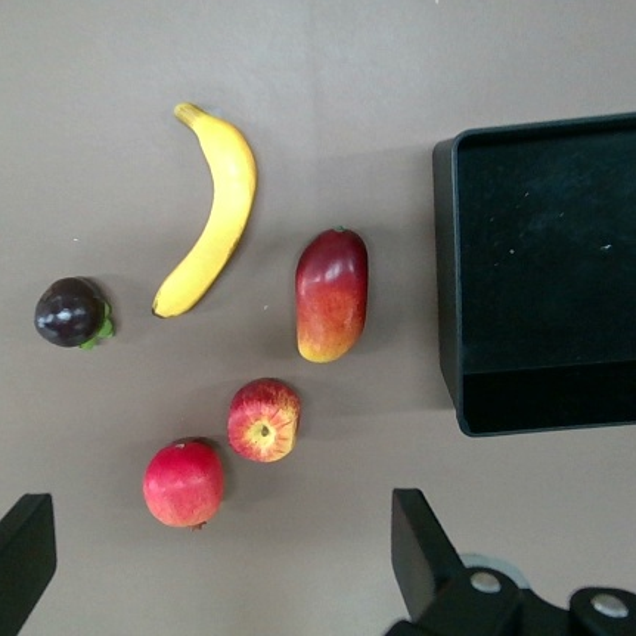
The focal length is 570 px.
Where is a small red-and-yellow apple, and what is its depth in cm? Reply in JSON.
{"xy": [266, 406], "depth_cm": 50.8}
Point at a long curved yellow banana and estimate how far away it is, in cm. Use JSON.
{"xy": [230, 160], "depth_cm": 48.1}
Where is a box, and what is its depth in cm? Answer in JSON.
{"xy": [585, 229], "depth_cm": 50.7}
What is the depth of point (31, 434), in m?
0.593
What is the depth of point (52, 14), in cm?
48.5
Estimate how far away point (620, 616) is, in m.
0.092
